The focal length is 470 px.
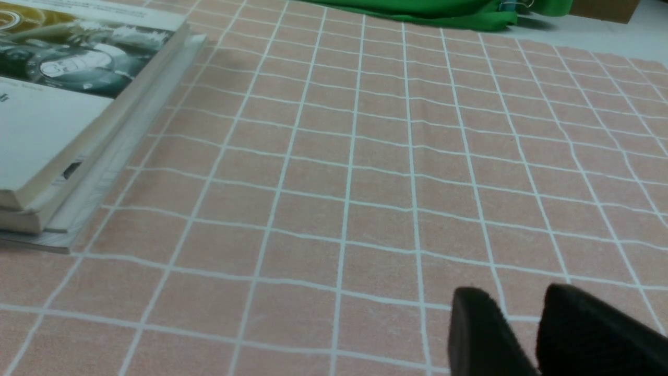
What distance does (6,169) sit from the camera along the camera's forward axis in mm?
265

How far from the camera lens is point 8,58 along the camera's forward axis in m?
0.365

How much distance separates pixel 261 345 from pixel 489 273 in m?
0.158

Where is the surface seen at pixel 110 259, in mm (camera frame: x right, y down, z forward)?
(-139, 38, 283)

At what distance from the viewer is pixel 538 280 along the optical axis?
1.048ft

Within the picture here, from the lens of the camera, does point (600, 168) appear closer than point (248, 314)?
No

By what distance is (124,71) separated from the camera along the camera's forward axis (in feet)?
1.215

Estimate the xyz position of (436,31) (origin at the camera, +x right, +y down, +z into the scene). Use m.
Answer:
(0.129, -0.231, 0.661)

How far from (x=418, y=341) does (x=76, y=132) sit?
0.246 m

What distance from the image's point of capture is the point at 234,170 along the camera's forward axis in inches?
14.40

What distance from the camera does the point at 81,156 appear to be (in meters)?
0.303

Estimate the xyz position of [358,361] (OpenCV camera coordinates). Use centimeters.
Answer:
(0.8, 8.8, 25.4)

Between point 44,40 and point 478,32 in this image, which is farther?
point 478,32

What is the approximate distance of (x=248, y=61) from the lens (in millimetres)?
511

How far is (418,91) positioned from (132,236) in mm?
332

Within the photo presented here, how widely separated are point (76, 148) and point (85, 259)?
0.072 meters

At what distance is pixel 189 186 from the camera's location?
0.345m

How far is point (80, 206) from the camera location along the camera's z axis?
11.89 inches

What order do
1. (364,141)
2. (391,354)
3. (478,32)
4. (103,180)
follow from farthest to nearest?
(478,32) → (364,141) → (103,180) → (391,354)

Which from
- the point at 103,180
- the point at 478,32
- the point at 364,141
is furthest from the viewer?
the point at 478,32

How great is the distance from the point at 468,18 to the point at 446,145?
337mm

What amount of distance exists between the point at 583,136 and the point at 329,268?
324 mm

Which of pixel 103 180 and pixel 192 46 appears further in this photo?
pixel 192 46
